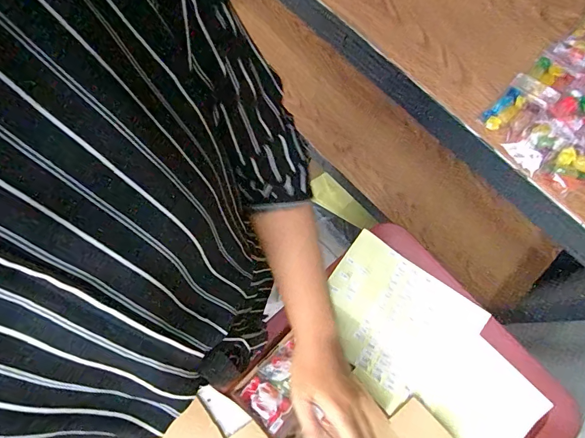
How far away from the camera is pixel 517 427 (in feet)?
1.695

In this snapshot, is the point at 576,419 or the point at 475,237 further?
the point at 475,237

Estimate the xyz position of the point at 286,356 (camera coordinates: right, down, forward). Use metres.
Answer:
(-0.007, 0.173, 0.497)

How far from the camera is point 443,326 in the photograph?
0.545 metres

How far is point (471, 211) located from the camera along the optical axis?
2.536 ft

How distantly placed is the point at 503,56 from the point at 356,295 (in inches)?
13.76

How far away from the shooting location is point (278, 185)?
327 mm

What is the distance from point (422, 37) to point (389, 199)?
15.51 inches

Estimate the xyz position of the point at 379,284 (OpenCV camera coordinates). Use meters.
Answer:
(0.124, 0.093, 0.560)

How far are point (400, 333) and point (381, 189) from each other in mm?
355

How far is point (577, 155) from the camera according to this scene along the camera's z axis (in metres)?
0.389

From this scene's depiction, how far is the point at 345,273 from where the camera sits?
552 mm

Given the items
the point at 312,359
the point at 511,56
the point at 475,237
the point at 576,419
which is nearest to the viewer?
the point at 312,359

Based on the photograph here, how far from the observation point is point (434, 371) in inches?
20.82

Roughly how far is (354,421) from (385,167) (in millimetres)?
556

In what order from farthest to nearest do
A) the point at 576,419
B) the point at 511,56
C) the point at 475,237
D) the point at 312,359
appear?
the point at 475,237
the point at 576,419
the point at 511,56
the point at 312,359

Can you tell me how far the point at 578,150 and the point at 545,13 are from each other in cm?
19.7

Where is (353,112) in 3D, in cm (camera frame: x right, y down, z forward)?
(13.4, -23.3, 84.9)

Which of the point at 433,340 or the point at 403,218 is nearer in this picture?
the point at 433,340

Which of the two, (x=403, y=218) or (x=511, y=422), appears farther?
(x=403, y=218)

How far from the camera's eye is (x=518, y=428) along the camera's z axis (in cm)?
51.7

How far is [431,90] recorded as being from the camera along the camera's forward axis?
43.3cm

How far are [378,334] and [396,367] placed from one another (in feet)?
0.154
